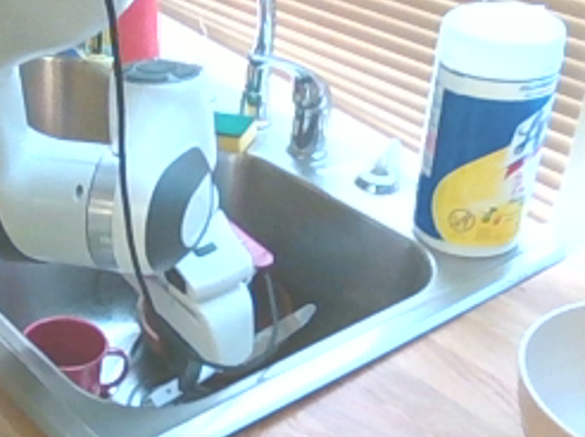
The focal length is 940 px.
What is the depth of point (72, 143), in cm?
71.6
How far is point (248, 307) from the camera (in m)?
0.801
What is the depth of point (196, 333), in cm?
83.4
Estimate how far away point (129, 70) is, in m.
0.729
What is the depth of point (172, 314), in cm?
86.6
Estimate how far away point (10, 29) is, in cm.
55.1
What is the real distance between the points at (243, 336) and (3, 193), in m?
0.239
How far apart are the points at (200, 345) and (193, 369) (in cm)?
9.1
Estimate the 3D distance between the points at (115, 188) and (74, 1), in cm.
16.1
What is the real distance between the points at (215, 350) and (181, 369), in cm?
12.3
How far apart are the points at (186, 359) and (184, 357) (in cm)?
0.3
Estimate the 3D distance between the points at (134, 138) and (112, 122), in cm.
2.5
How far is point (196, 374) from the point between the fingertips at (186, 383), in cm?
3.1
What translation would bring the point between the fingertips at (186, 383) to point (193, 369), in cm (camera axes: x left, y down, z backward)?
-0.6, -1.6, 3.6
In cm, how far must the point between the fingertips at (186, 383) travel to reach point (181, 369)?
4.1
